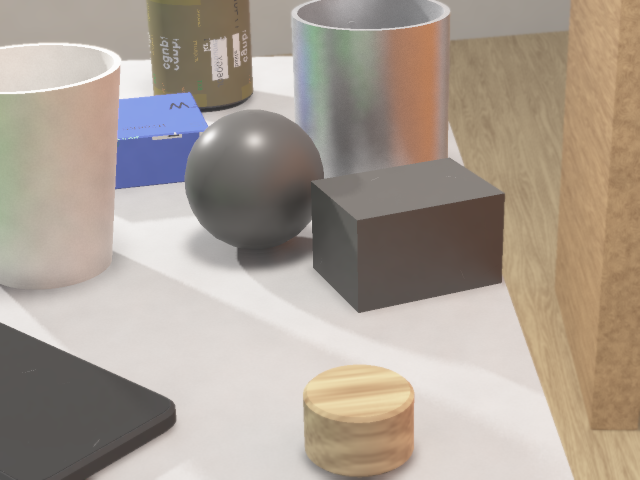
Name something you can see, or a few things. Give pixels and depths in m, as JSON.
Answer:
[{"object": "block", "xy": [407, 233], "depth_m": 0.538}, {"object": "ball", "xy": [252, 179], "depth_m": 0.568}]

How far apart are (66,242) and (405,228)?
6.02 inches

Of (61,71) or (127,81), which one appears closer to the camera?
(61,71)

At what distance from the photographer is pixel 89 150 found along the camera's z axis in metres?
0.552

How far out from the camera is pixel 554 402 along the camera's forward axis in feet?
6.865

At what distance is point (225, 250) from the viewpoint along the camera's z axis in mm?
608

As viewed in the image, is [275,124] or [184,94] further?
[184,94]

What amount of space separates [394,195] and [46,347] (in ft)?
0.533

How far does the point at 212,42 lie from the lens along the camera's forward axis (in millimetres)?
791

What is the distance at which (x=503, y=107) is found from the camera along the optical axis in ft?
11.735

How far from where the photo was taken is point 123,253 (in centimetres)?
60.8

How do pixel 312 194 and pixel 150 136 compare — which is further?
pixel 150 136

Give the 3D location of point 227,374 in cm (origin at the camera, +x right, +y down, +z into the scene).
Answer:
(-3.7, 5.3, 49.7)

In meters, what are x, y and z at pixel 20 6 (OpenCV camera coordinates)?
(-0.933, -0.727, 3.915)

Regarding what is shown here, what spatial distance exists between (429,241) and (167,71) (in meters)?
0.316

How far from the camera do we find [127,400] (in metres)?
0.464

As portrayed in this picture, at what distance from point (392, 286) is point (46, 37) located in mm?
3601

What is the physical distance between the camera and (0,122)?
1.738ft
